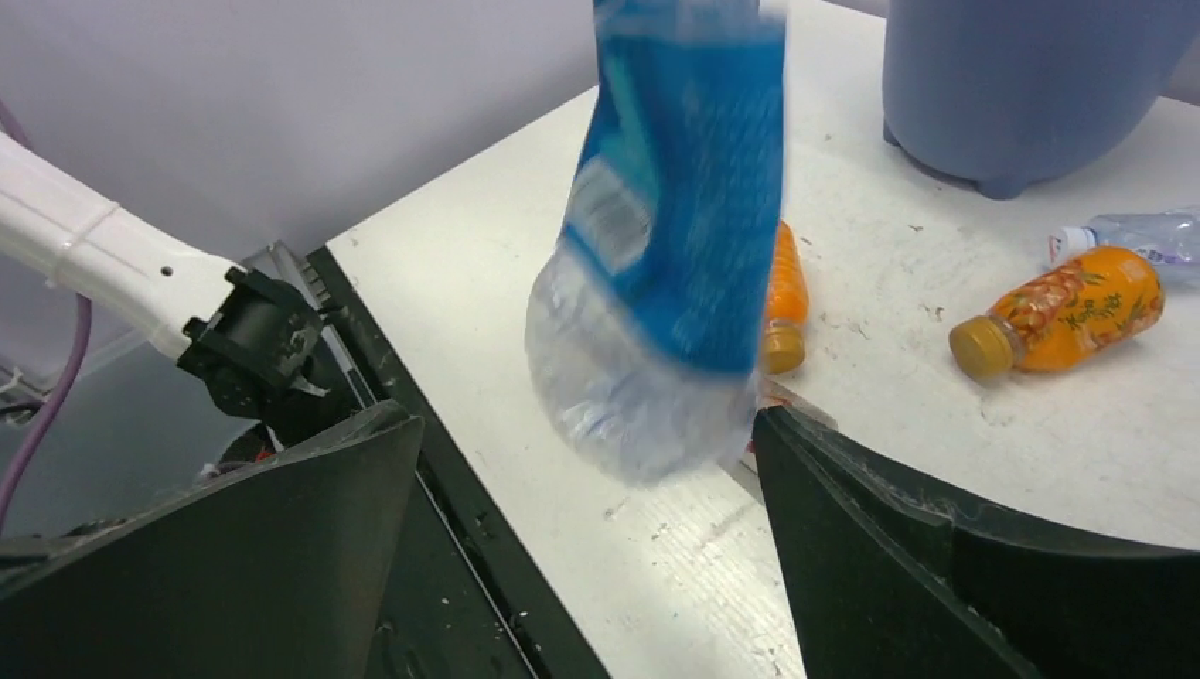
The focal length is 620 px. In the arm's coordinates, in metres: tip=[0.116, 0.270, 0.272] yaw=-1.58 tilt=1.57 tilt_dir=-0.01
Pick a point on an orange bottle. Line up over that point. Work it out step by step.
Orange bottle: pixel (1086, 304)
Where the gripper would land: (697, 665)
Error right in the image: about 0.271 m
Error up in the image: about 0.180 m
Image right, in the arm's axes = (cos(yaw), sin(yaw)) = (cos(-1.58), sin(-1.58)) = (-0.009, -1.000)
Image up, in the arm's axes = (-sin(yaw), cos(yaw)) = (1.000, -0.009)
Move = error right * image right + error up * image up = 0.271 * (-0.009, -1.000) + 0.180 * (1.000, -0.009) = (0.178, -0.273) m
New position = tip + move = (0.116, 0.270) + (0.178, -0.273) = (0.294, -0.003) m
Length of the move = sqrt(0.178^2 + (-0.273)^2) = 0.326 m
Lined up already (within 0.02 m)? 0.326 >= 0.02, so no
